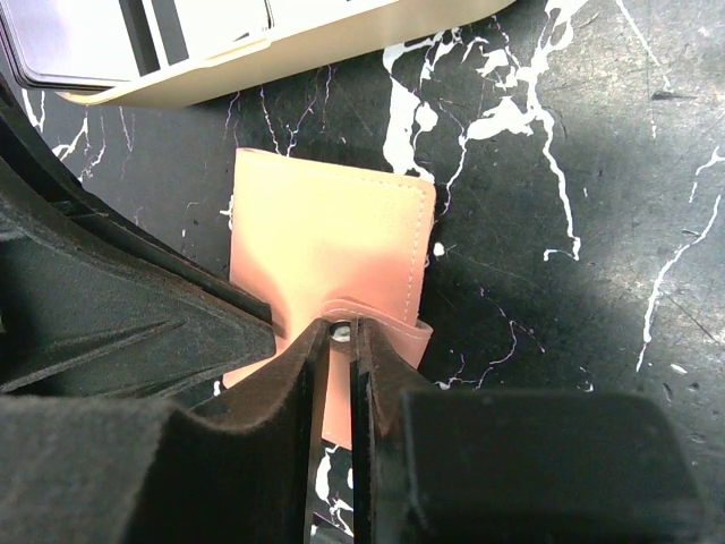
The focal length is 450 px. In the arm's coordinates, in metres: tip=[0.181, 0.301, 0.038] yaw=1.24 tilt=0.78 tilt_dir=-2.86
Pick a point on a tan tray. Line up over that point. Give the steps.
Tan tray: at (354, 31)
Going straight down, the gripper lands at: (346, 321)
Gap right in the picture ≈ 0.009 m
Gap up in the picture ≈ 0.087 m
Picture right, in the arm's axes = (cos(yaw), sin(yaw)) = (cos(1.24), sin(1.24)) = (0.325, 0.946)
Picture up, in the arm's axes = (-sin(yaw), cos(yaw)) = (-0.946, 0.325)
Move = gap right × picture right + gap up × picture up = 0.009 × (0.325, 0.946) + 0.087 × (-0.946, 0.325) = (-0.079, 0.037) m
Goal = tip + move = (0.181, 0.301) + (-0.079, 0.037) = (0.102, 0.338) m
Distance to move = √((-0.079)² + 0.037²) = 0.087 m
Lined up to begin with (within 0.02 m)? 0.087 ≥ 0.02, so no
